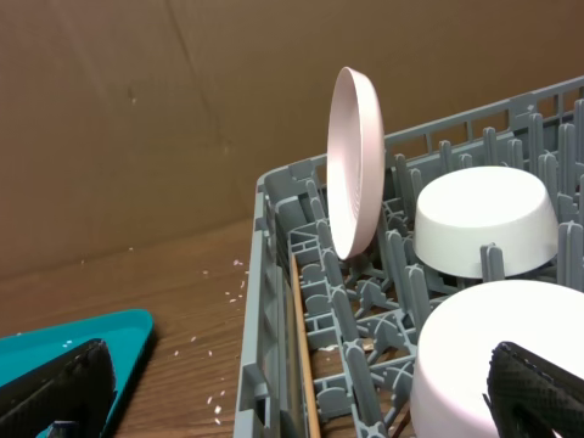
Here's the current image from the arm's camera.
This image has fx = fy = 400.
Input: From the camera, how far is point (486, 409), in centimetres?
Output: 15.9 centimetres.
Input: Of point (570, 324) and point (179, 298), which one is farther from the camera?
Output: Point (179, 298).
Input: i need the depth for point (467, 49)
Measure in centimetres.
Output: 52.5 centimetres.
Input: Range to point (387, 260), in centimetres?
Output: 36.6 centimetres.
Input: What's the depth to point (312, 252), in centimetres?
Output: 46.8 centimetres.
Input: Measure the straight-line distance from point (467, 49) to point (312, 252). Measure in centimetres.
Output: 34.8 centimetres.
Input: What depth would a depth sensor at the camera report for point (104, 359), in centimetres?
Output: 9.2 centimetres.
